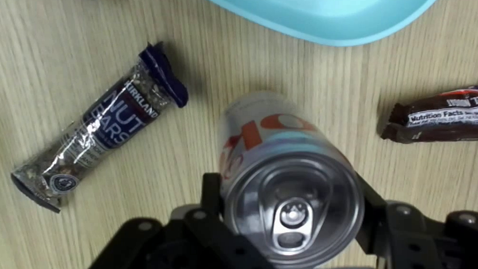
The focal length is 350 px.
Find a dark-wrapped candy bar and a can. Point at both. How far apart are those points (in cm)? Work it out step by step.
Dark-wrapped candy bar: pixel (461, 114), depth: about 23.0 cm
Can: pixel (274, 139), depth: about 14.3 cm
Difference across the image: about 13.9 cm
Depth difference = 23.0 - 14.3 = 8.7 cm
Distance = sqrt(difference across the image^2 + depth difference^2) = sqrt(13.9^2 + 8.7^2) = 16.4 cm
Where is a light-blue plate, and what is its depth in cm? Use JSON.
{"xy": [336, 38], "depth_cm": 21.2}
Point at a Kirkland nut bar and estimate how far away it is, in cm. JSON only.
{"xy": [97, 128], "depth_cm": 24.1}
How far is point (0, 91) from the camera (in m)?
0.250
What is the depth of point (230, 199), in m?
0.139
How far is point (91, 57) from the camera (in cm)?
24.0
